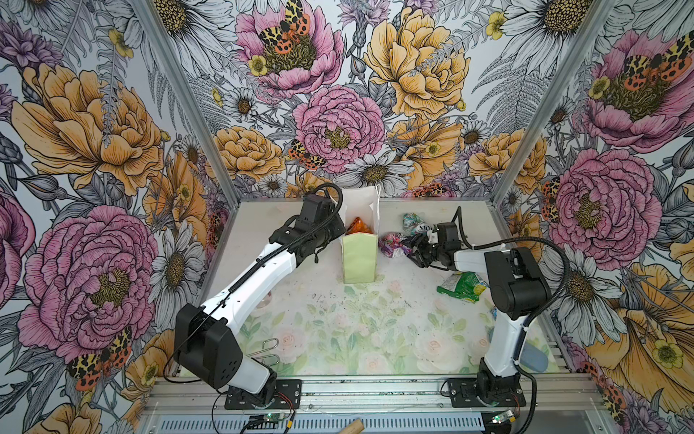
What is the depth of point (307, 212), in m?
0.611
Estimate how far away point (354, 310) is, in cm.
91.3
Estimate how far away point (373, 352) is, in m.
0.829
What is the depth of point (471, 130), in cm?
102.0
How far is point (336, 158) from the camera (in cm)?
111.0
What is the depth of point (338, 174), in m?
1.168
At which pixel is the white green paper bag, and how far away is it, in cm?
(360, 250), 81.0 cm
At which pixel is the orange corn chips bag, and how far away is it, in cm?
(358, 225), 99.0 cm
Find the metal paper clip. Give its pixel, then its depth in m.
(256, 354), 0.826 m
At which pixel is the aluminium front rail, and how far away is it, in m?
(388, 396), 0.769 m
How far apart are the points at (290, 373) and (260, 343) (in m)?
0.131
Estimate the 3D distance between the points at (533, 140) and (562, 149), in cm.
14.0
